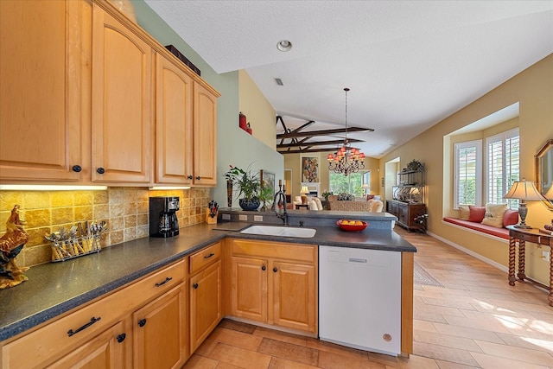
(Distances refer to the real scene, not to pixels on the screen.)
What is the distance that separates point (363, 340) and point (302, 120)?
5773 mm

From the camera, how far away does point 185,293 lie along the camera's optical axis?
148cm

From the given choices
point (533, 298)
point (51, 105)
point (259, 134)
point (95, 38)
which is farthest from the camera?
point (259, 134)

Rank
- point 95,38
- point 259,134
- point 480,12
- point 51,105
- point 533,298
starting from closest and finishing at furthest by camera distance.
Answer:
1. point 51,105
2. point 95,38
3. point 480,12
4. point 533,298
5. point 259,134

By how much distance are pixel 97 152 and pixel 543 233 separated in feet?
13.8

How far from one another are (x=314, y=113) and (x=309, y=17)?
372cm

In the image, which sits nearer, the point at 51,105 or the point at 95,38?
the point at 51,105

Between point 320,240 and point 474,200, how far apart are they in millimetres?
4899

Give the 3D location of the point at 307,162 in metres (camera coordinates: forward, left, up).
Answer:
(11.05, -1.59, 1.16)

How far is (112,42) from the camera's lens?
3.95 ft

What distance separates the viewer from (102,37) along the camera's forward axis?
1.14 meters

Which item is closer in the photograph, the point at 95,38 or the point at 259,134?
the point at 95,38

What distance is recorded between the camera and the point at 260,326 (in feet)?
6.54

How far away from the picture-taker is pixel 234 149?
3254 mm

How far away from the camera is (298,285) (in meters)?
1.78

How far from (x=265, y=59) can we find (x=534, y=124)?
11.7 ft

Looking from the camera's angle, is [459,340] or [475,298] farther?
[475,298]

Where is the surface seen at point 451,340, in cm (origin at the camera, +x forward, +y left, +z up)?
(184, -151, -134)

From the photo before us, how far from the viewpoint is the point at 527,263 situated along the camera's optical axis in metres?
2.87

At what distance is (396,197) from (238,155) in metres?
6.95

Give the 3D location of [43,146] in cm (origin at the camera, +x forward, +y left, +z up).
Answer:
(92, 100, 16)

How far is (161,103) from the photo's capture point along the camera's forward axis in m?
1.53

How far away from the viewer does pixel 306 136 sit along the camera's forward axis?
708cm
